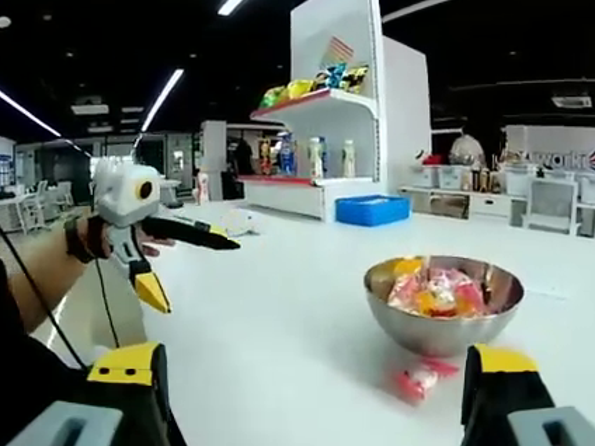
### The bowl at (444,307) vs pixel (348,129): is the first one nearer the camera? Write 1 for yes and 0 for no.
1

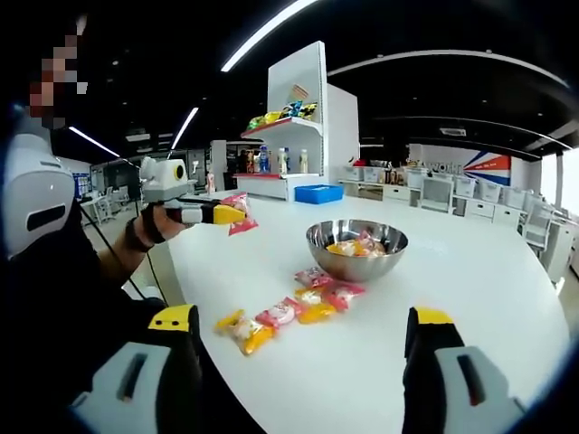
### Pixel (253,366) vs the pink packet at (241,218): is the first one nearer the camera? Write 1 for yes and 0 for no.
1

